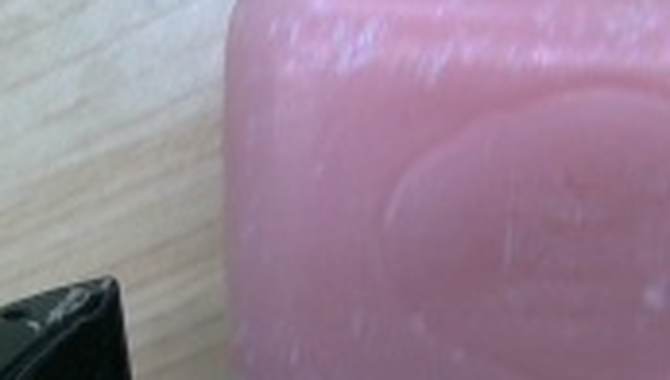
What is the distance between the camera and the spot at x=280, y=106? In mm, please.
86 mm
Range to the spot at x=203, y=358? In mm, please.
122 mm
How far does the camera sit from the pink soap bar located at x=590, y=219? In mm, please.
82 mm
